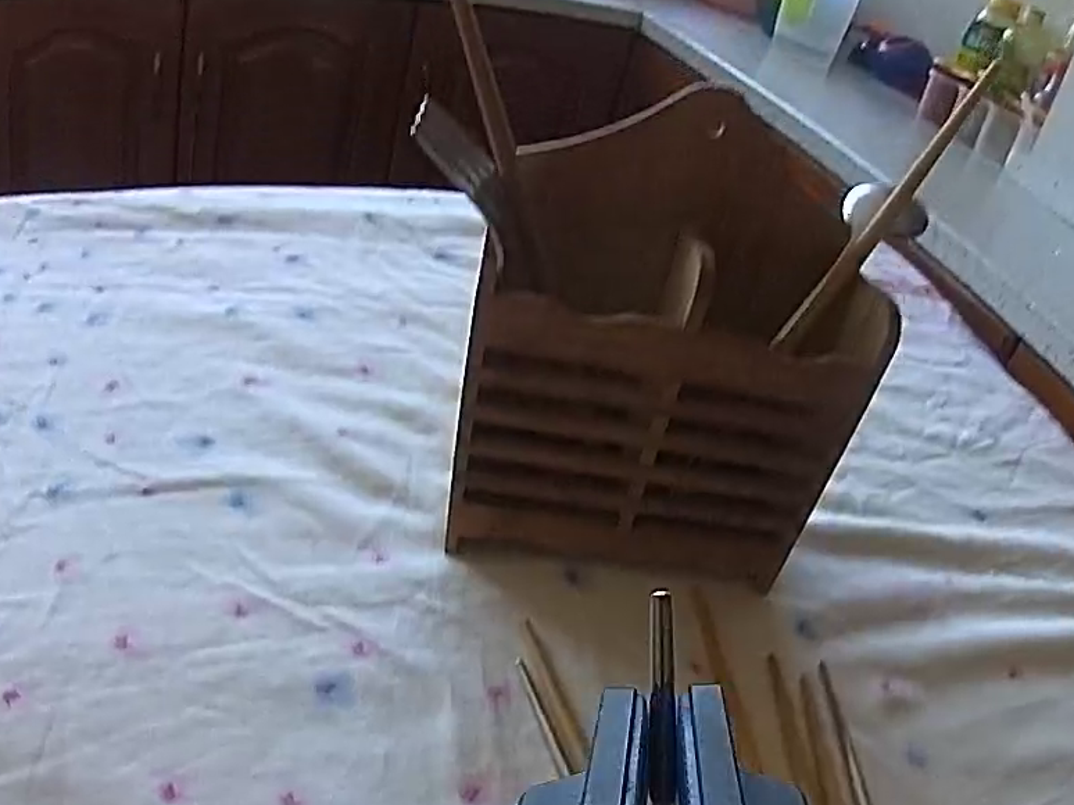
I need the width of the wooden holder at x=634, y=437. Give it in centimeters. Approx. 14.3 centimetres.
What's the depth to the wooden holder at x=634, y=437 (centimeters)? Approx. 30.4 centimetres.
